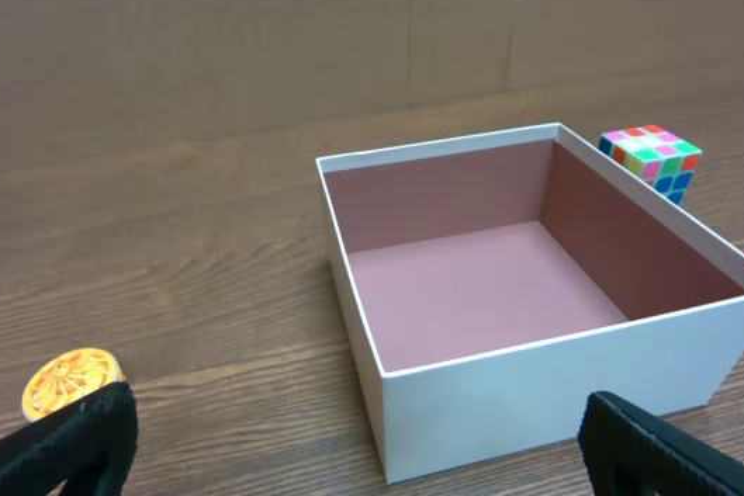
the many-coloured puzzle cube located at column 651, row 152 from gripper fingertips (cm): 38.5
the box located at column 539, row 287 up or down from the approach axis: down
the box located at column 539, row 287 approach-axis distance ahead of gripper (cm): 21.7
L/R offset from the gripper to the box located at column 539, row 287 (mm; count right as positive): 132
